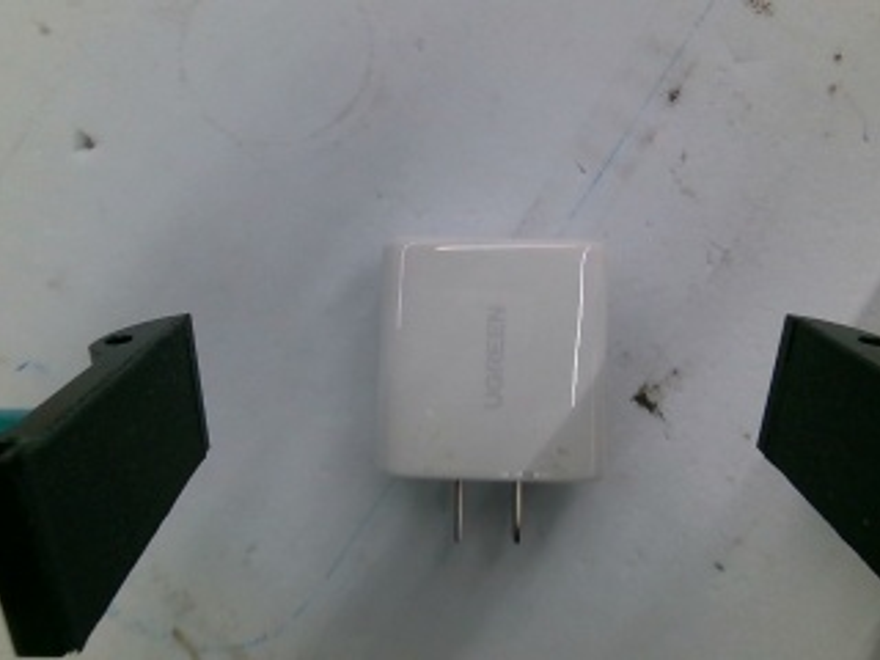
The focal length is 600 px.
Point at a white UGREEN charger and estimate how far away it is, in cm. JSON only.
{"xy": [496, 303], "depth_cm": 11.8}
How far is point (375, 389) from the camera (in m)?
0.144
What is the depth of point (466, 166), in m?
0.148
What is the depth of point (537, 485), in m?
0.141
